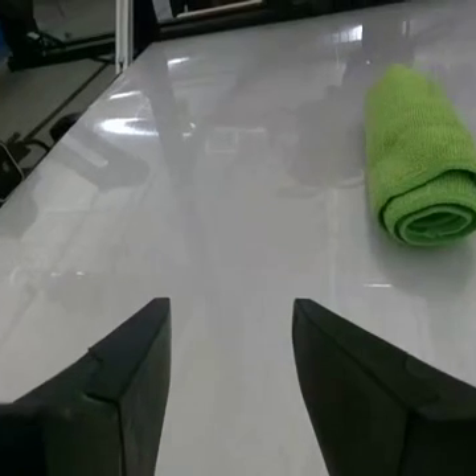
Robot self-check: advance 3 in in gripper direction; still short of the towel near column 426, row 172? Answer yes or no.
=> yes
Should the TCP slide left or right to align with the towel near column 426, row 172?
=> I'm going with right.
